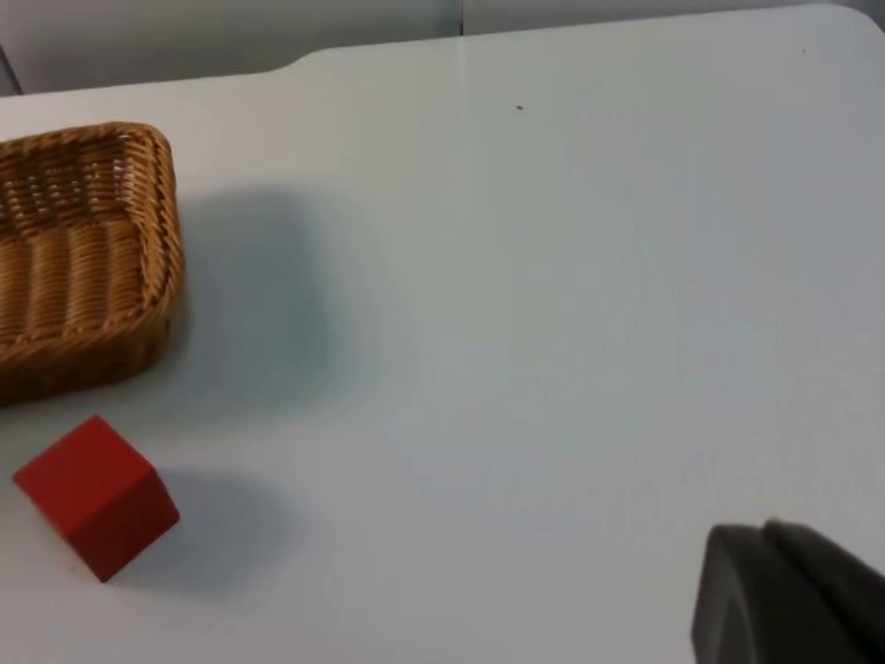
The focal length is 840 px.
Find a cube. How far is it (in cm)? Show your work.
Position in the image: (93, 494)
Edges: (56, 442), (146, 547)
Size in pixels = √((146 - 56)² + (547 - 442)²) = 138 px
True size ≈ 6.8 cm
Depth = focal length · true size / size in pixels = 840 · 6.8 / 138 = 41.4 cm
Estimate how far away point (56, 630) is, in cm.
40.6
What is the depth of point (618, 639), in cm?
39.0
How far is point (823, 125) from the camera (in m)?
0.639
